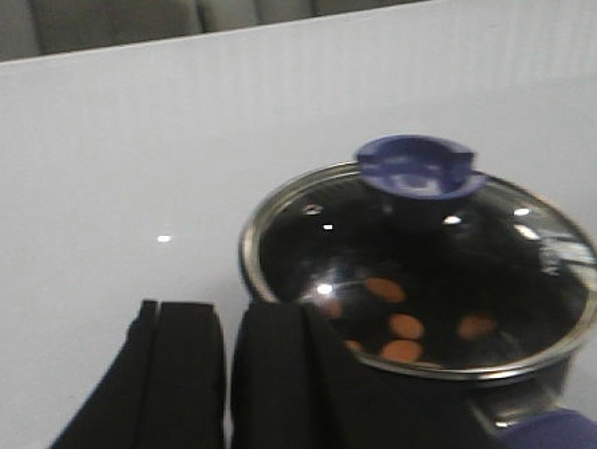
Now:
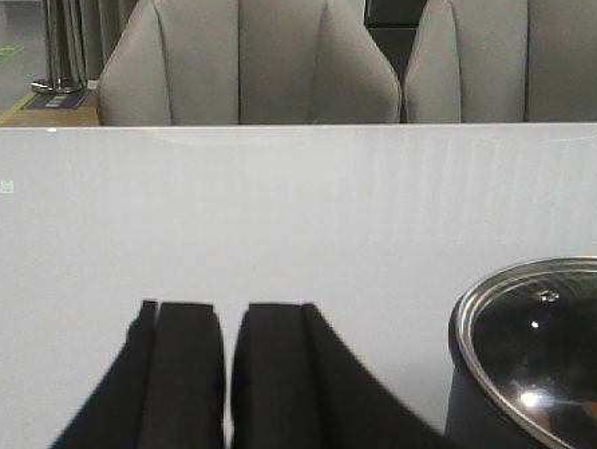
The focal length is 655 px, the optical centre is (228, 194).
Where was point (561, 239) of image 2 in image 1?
[341, 130]
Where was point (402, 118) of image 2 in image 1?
[200, 20]
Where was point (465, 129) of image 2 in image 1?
[256, 30]
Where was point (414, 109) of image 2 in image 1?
[210, 10]
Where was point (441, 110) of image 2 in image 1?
[236, 7]
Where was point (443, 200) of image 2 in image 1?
[241, 109]
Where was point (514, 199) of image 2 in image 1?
[301, 97]
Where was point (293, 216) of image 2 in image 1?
[104, 150]
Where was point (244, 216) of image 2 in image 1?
[55, 159]
